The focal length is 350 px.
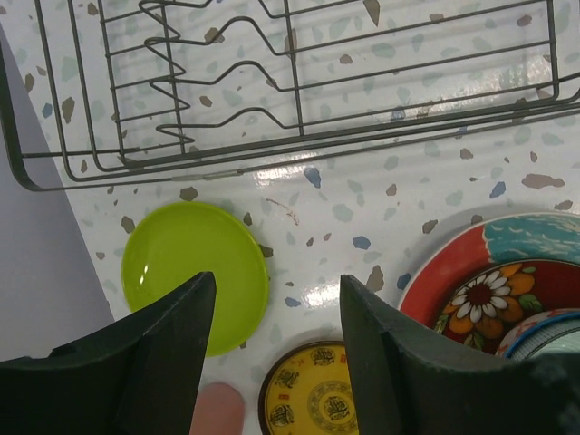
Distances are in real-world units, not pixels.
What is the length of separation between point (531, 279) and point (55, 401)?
0.31 meters

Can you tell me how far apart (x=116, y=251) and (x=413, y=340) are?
1.177 ft

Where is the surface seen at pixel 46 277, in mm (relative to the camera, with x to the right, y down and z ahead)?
(-249, 57, 349)

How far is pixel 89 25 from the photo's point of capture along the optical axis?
0.34 metres

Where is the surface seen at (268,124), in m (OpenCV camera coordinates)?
(-0.025, -0.087, 0.322)

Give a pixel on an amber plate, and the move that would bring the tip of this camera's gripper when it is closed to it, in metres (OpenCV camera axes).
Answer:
[313,395], offset (0.025, 0.144, 0.190)

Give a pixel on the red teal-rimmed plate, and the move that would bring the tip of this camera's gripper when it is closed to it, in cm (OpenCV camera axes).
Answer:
(445, 272), offset (13.0, 1.8, 13.9)

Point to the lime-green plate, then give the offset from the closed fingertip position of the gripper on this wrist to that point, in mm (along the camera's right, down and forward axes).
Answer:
(186,266), offset (-99, 21, 198)

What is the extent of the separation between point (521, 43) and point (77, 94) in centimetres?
40.9

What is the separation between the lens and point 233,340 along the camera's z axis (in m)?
0.34

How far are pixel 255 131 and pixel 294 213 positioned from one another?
0.08 meters

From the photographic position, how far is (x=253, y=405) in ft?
1.17

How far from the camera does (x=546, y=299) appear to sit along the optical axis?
27.5 cm

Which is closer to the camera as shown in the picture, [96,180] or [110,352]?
[110,352]

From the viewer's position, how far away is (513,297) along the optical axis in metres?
0.28

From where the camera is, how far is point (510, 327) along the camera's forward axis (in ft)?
0.93

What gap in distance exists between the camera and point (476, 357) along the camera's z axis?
6.5cm

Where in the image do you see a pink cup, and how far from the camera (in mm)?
(215,408), 327 mm

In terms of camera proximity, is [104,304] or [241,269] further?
[104,304]

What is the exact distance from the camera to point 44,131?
36.8 centimetres

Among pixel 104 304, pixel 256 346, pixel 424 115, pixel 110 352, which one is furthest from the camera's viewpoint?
pixel 104 304
